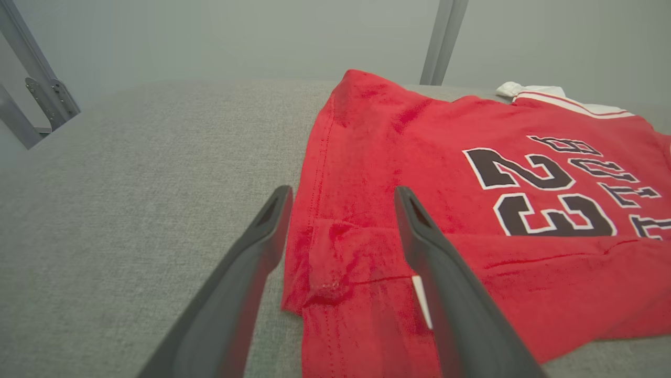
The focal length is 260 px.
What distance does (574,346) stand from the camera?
116 mm

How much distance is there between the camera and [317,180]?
195 mm

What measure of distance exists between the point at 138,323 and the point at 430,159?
21.7cm

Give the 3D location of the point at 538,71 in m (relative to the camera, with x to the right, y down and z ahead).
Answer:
(0.536, -0.287, 0.666)

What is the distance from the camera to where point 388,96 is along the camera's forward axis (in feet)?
0.81

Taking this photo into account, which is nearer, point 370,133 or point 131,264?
point 131,264

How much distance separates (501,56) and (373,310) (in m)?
0.76

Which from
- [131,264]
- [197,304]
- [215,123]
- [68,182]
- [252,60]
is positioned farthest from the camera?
[252,60]

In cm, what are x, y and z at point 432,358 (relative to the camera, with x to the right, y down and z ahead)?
(4.3, 8.1, 11.3)

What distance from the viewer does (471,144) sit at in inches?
8.81

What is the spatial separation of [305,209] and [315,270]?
0.171 feet

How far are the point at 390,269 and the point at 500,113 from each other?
0.23 meters

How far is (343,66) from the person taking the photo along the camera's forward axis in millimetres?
646

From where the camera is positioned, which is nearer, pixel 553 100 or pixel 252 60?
pixel 553 100

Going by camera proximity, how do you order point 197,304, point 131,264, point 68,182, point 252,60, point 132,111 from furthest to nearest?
point 252,60 → point 132,111 → point 68,182 → point 131,264 → point 197,304

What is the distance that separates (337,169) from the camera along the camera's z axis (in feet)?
0.66

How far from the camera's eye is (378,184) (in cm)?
18.2

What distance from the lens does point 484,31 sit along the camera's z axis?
0.61 meters

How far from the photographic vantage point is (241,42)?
604 millimetres

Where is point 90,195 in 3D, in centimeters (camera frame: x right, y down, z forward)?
(-18.7, 1.2, 18.6)

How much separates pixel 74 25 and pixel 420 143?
0.84 m

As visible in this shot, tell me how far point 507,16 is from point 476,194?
2.075 ft
